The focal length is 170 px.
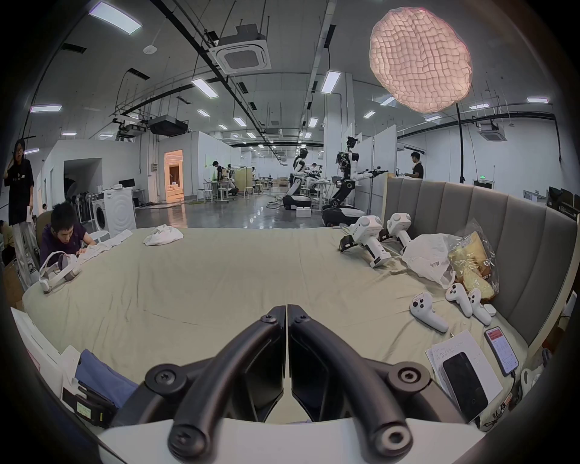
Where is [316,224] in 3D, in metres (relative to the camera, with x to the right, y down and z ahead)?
(0.457, -0.140, 3.008)

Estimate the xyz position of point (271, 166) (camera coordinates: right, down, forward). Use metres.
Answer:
(-0.791, -2.781, 6.852)

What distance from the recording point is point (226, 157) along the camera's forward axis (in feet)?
21.965

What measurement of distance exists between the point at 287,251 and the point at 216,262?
11.72 inches

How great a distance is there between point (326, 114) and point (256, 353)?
21.944ft

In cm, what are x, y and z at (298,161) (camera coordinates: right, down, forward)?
(20.8, -170.2, 391.0)

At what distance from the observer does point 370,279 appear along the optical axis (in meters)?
0.519

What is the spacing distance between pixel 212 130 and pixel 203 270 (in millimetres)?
8258

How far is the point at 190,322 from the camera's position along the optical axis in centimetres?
32.2

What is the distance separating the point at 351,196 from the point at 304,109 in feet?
14.830

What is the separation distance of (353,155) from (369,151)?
50.99 inches

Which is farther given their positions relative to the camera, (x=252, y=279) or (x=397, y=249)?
(x=397, y=249)

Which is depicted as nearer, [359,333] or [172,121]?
[359,333]

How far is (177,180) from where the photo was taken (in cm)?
627.8

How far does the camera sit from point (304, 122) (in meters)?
6.566

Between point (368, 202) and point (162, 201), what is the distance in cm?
767.2

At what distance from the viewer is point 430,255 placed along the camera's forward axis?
504 mm

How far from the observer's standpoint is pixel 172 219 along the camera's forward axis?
3.609m

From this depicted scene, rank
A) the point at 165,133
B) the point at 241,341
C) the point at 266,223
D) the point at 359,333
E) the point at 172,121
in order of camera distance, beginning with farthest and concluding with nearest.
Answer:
the point at 165,133, the point at 172,121, the point at 266,223, the point at 359,333, the point at 241,341

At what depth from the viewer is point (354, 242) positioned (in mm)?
706

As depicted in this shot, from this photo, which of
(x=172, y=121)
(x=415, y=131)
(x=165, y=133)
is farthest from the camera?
(x=415, y=131)

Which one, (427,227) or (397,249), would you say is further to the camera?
(397,249)

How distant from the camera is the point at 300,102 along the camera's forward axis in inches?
230.57
